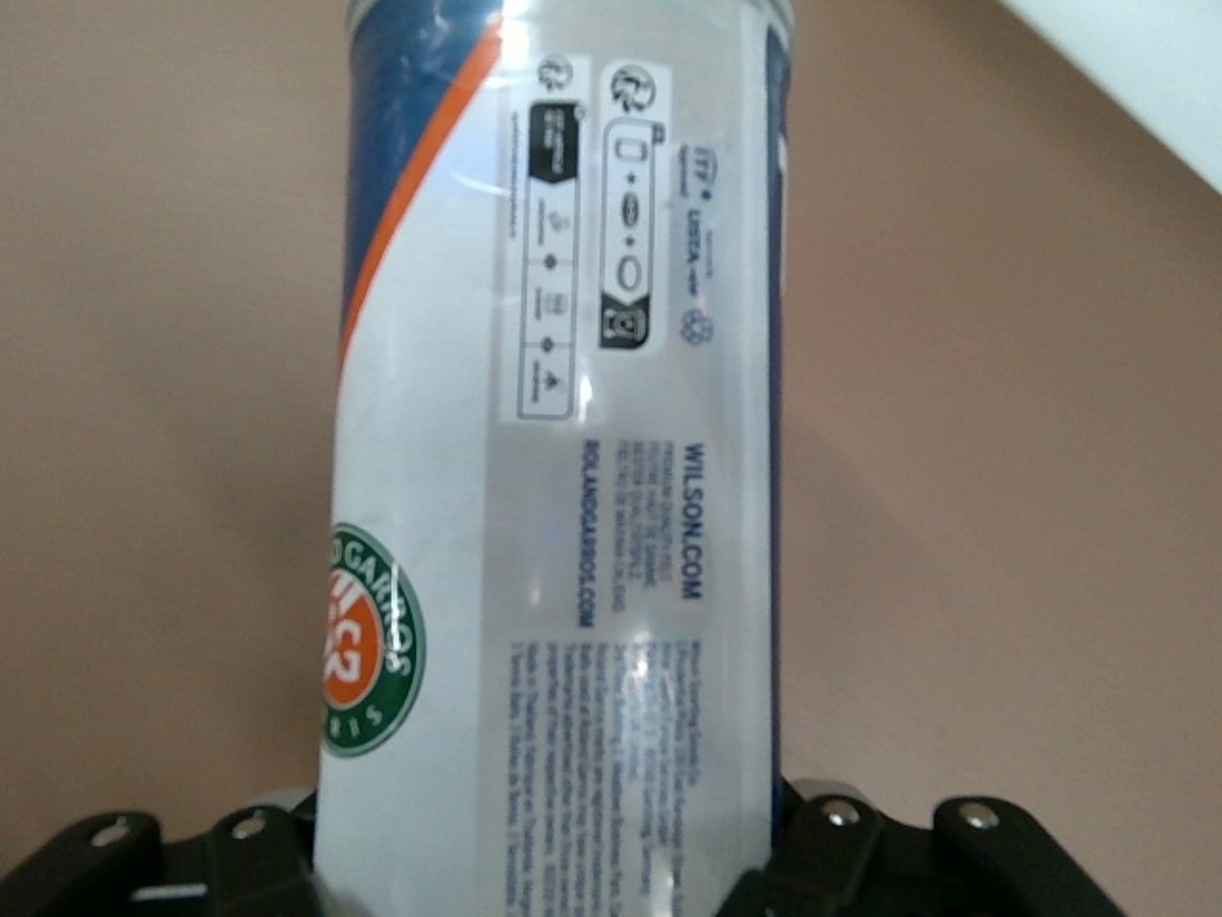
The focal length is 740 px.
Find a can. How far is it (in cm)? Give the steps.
Position in the image: (548, 660)
Edges: (337, 453), (776, 462)
Apparent size = √((776 − 337)² + (462 − 453)²) = 439 px
True size ≈ 5.9 cm
Depth = focal length × true size ÷ apparent size = 740 × 5.9 ÷ 439 = 9.9 cm
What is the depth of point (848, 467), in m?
0.227
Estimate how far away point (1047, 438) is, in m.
0.229
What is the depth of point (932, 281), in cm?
23.9
